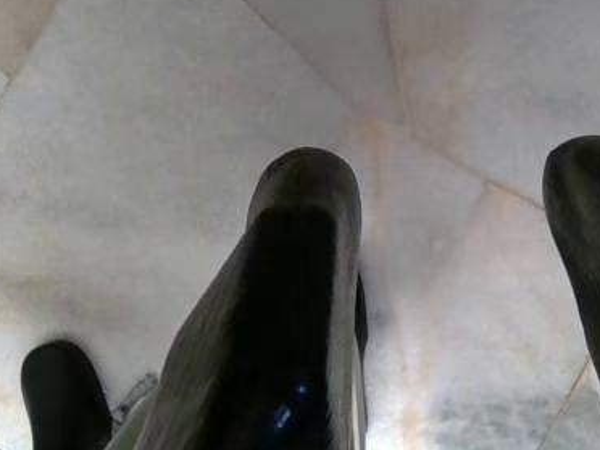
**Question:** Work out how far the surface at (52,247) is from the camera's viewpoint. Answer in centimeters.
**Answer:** 67.0 cm

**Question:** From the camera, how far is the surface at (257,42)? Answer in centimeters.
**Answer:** 64.6 cm

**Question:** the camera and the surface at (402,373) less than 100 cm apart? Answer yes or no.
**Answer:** Yes

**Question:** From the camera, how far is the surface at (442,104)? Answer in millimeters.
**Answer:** 627 mm

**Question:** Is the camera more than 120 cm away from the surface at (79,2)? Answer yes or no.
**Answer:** No

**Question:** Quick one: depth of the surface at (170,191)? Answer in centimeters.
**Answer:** 65.7 cm

